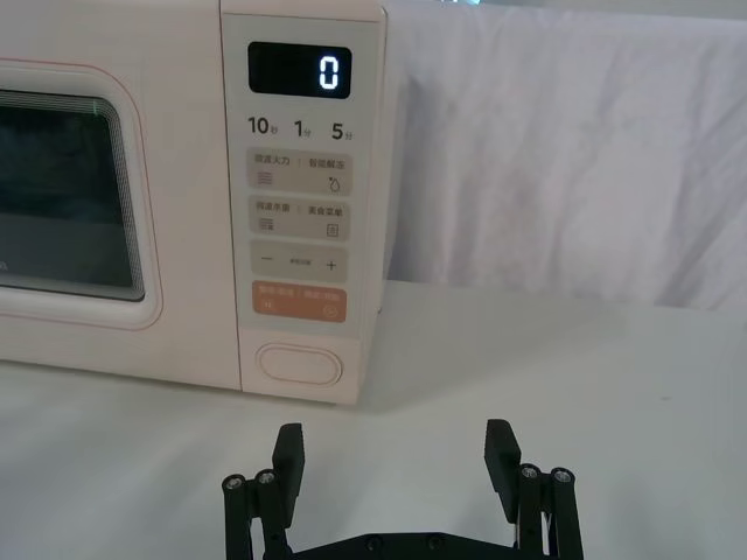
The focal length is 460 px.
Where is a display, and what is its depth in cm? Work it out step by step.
Location: (307, 70)
Edges: (249, 67), (350, 73)
Apparent span = √((350 - 249)² + (73 - 67)²) = 101 px
Actual span ≈ 5.1 cm
Depth = focal length · actual span / apparent span = 460 · 5.1 / 101 = 23.2 cm
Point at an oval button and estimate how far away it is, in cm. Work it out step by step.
Location: (284, 362)
Edges: (257, 359), (342, 369)
Apparent span = √((342 - 257)² + (369 - 359)²) = 86 px
Actual span ≈ 5.6 cm
Depth = focal length · actual span / apparent span = 460 · 5.6 / 86 = 30.0 cm
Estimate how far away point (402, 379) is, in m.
0.36
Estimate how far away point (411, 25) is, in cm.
50.8
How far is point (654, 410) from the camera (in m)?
0.35
